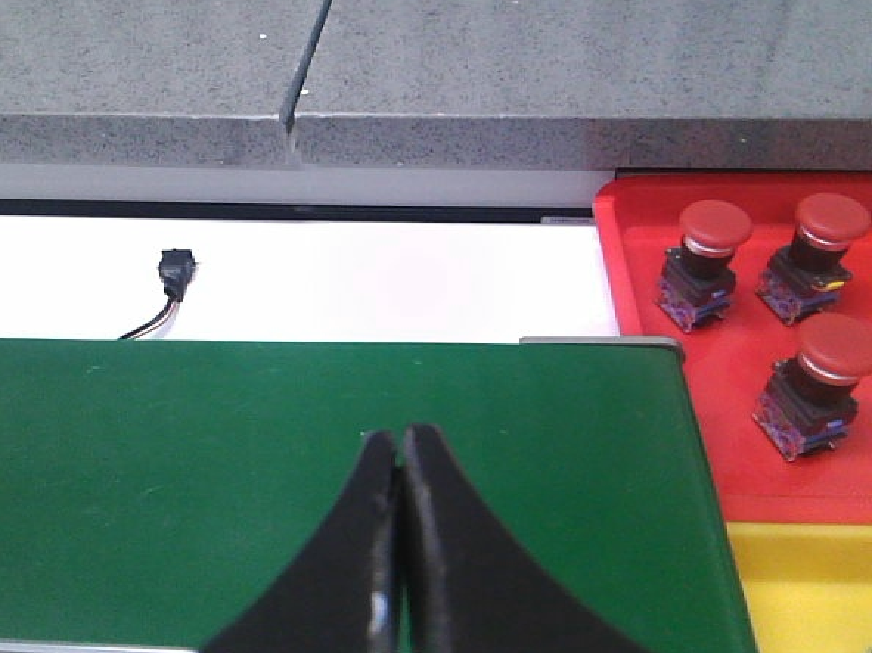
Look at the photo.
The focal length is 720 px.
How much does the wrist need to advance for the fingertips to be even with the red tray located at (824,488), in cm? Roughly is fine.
roughly 22 centimeters
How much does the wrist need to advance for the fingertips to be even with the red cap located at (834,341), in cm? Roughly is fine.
roughly 22 centimeters
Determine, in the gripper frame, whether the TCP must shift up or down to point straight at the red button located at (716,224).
down
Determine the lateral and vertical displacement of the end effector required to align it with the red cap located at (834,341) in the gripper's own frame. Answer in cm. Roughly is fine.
20 centimeters to the right and 7 centimeters down
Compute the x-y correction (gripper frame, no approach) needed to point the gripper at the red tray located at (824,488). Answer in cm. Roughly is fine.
21 centimeters to the right and 15 centimeters down
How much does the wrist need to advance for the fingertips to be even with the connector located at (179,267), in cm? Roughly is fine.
roughly 36 centimeters
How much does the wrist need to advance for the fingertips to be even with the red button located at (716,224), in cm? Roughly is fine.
roughly 29 centimeters
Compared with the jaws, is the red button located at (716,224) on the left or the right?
right
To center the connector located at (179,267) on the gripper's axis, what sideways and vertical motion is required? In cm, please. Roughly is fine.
15 centimeters to the left and 9 centimeters down
